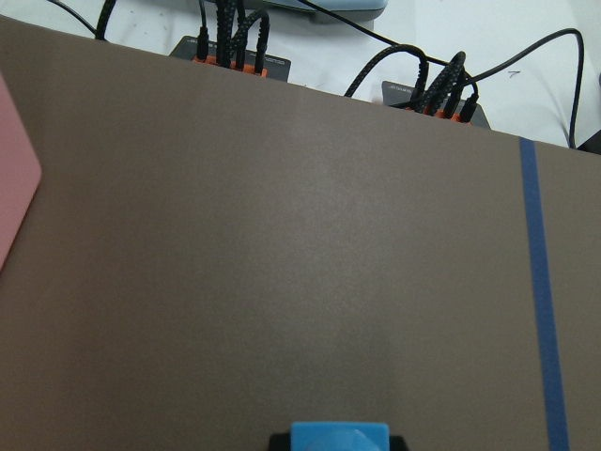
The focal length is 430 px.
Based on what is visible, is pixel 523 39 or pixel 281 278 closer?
pixel 281 278

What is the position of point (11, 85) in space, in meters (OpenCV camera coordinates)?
(-0.145, -0.069, 0.216)

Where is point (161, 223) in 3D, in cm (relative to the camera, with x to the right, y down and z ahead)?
(-6.5, 0.0, 20.0)

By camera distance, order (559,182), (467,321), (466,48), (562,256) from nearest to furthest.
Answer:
1. (467,321)
2. (562,256)
3. (559,182)
4. (466,48)

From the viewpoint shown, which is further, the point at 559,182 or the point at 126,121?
the point at 559,182

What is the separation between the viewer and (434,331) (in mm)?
201

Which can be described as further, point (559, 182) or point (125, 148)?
point (559, 182)

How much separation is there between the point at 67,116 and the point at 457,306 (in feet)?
0.697

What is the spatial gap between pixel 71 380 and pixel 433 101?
0.933 ft

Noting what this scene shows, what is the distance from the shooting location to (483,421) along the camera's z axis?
18.8 cm

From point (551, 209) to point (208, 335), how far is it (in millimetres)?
199

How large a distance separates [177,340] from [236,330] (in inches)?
0.95

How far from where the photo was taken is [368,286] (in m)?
0.205

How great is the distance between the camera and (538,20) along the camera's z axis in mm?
502

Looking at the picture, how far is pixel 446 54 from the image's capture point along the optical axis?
446 mm

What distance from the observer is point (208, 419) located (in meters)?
0.169

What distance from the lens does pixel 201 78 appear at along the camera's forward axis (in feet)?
0.788

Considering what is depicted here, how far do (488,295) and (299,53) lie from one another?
29.1 cm

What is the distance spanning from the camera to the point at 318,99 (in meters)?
0.249

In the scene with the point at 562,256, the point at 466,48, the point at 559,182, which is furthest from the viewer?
the point at 466,48

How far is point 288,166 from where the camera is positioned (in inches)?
8.89

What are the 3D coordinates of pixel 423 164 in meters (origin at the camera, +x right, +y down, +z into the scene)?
(0.068, -0.033, 0.242)

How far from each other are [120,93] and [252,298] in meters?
0.129
